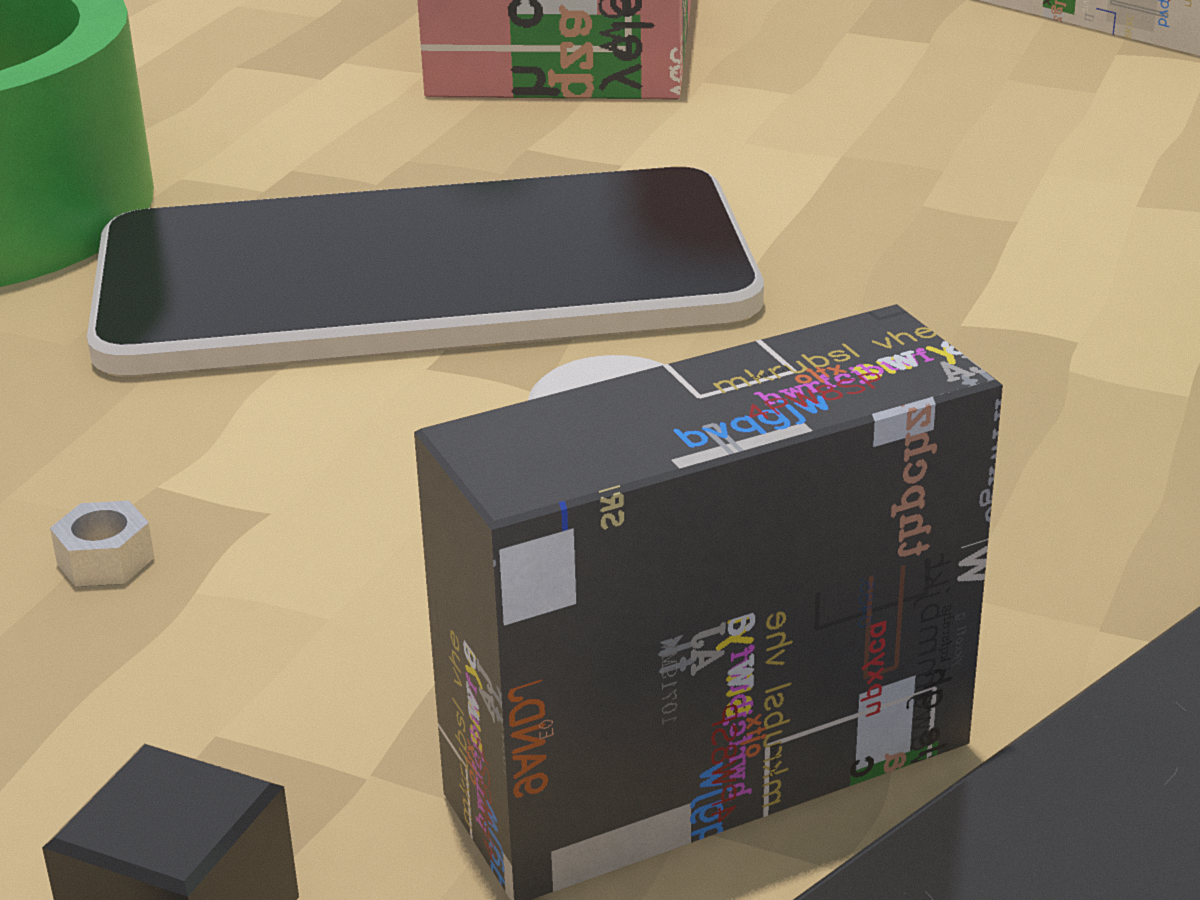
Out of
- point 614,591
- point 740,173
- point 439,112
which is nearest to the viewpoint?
point 614,591

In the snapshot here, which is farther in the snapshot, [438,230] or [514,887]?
[438,230]

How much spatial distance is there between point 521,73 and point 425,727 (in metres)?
0.28

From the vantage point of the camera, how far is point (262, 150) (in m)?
0.56

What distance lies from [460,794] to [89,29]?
25.9 cm

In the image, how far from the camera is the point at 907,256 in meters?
0.50

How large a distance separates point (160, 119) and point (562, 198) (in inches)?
5.39

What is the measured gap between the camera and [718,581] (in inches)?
11.83

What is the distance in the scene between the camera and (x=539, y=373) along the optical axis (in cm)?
45.3

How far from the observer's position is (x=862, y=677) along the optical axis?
12.76 inches

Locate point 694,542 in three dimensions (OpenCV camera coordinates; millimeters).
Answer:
(13, 13, 295)

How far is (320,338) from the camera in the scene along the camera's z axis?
17.93 inches

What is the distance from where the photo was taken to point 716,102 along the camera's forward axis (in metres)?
0.58

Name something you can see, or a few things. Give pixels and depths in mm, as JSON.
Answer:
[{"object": "phone", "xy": [417, 271], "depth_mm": 478}]

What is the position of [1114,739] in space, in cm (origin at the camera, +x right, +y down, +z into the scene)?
(8.3, 4.7, 33.2)

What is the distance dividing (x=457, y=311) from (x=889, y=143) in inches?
6.00

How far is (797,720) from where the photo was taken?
0.32 metres

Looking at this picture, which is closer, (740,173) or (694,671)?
(694,671)
